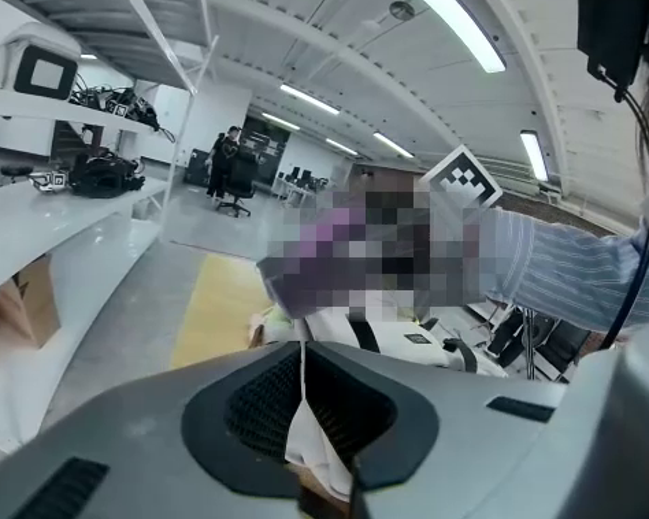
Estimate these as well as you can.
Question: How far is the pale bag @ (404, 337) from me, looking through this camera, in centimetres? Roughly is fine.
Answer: 33 centimetres from the camera.

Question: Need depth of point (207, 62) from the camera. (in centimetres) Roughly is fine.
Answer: Roughly 115 centimetres.

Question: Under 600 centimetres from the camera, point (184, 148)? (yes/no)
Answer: Yes.

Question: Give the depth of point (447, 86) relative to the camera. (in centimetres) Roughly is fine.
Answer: Roughly 205 centimetres from the viewpoint.

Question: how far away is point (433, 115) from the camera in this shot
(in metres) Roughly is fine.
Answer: It's about 2.84 metres away.

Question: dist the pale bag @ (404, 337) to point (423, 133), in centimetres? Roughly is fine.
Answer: Somewhere around 470 centimetres.

